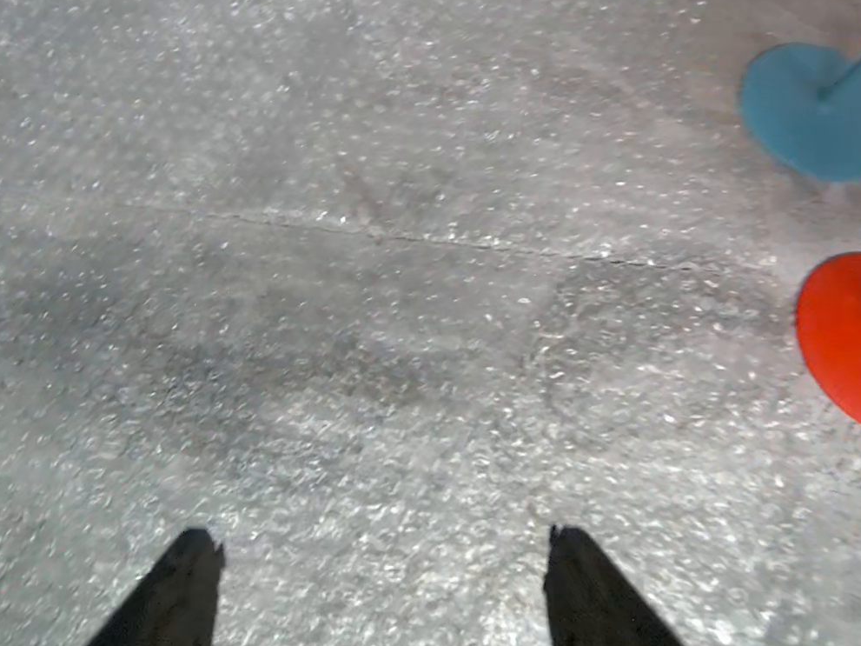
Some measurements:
How much left-right adjustment before the fingers are lined up with the bubble wrap sheet at <298, 232>? Answer in cm.
Answer: Left 4.4 cm.
how far forward along the tool axis is the bubble wrap sheet at <298, 232> relative to the finger tips
Answer in cm.
Answer: About 19.0 cm.
